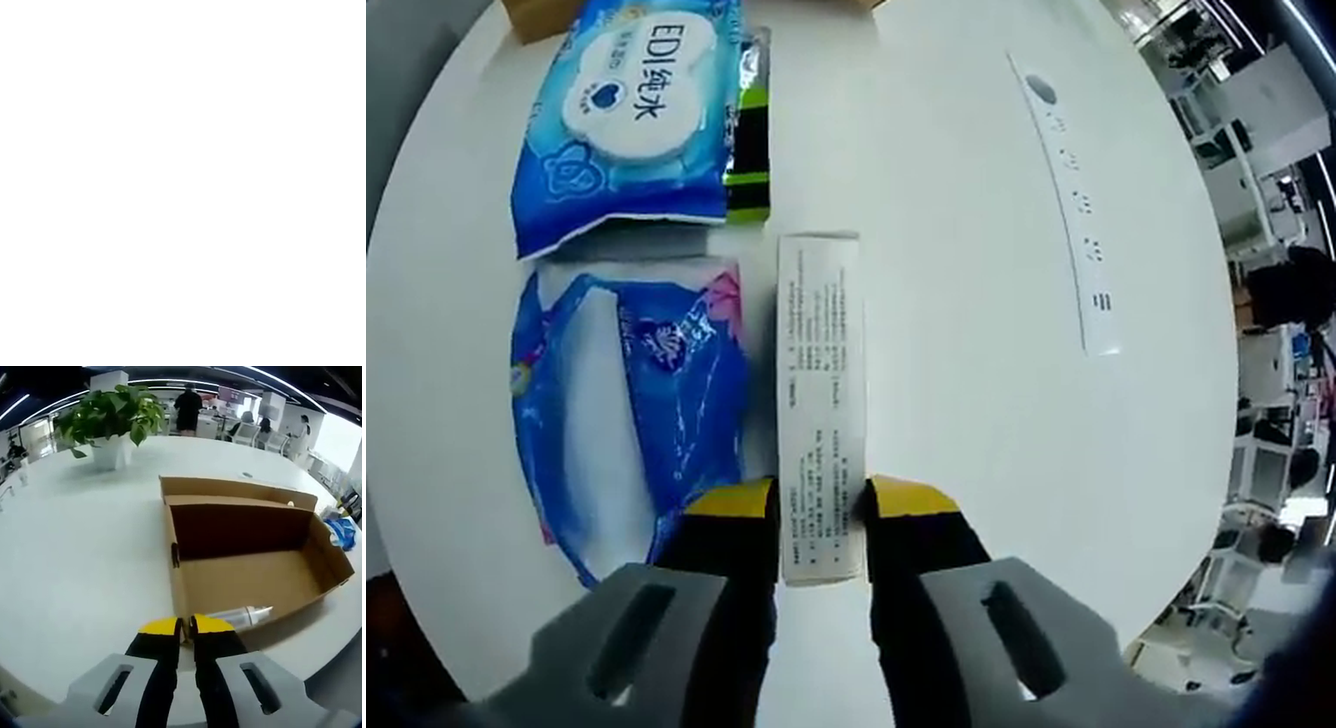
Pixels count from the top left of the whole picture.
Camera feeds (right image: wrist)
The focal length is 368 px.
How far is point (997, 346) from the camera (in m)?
0.197
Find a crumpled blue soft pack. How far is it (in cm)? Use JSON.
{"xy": [638, 413], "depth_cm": 10.0}
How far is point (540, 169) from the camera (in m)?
0.117
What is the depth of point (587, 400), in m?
0.096
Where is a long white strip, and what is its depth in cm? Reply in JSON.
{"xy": [1074, 203], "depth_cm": 23.6}
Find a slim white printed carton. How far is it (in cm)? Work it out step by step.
Location: (822, 378)
Edges: (779, 408), (864, 408)
Apparent size = 864 - 779 = 85 px
True size: about 2.7 cm
Depth = focal length * true size / apparent size = 368 * 2.7 / 85 = 11.7 cm
